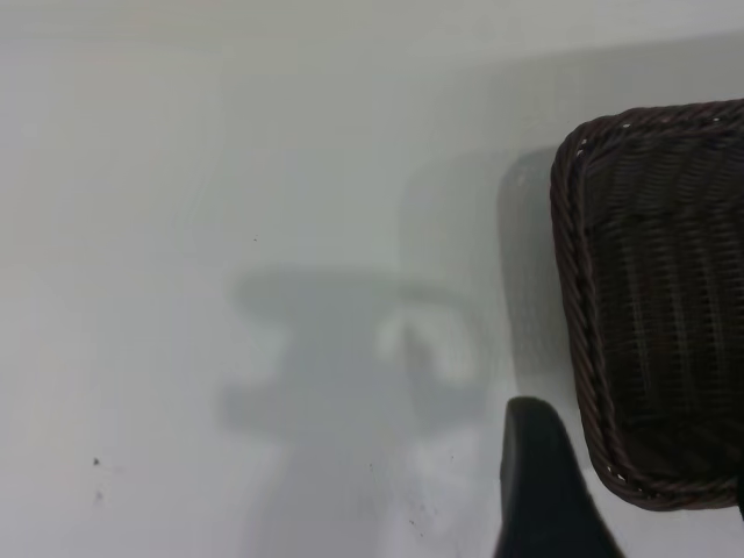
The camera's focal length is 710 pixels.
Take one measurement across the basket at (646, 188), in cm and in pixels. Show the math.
Actual span ≈ 20.0 cm
Opposite edges: (647, 108), (647, 508)
Span in the image = 508 - 108 = 400 px
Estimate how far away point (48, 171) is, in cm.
45.1
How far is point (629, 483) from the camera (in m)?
0.36
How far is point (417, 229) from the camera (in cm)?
45.5
